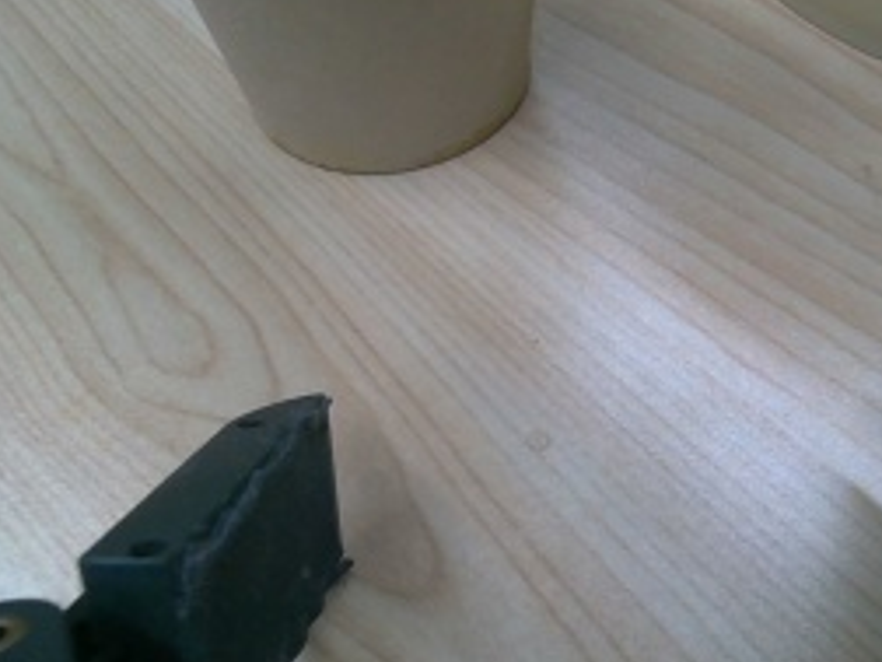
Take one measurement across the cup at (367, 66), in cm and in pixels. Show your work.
Real span ≈ 4.9 cm
Endpoints: (232, 66), (526, 66)
Span in pixels = 526 - 232 = 294 px
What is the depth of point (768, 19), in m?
0.16
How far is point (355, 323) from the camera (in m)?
0.12
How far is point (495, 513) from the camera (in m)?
0.10
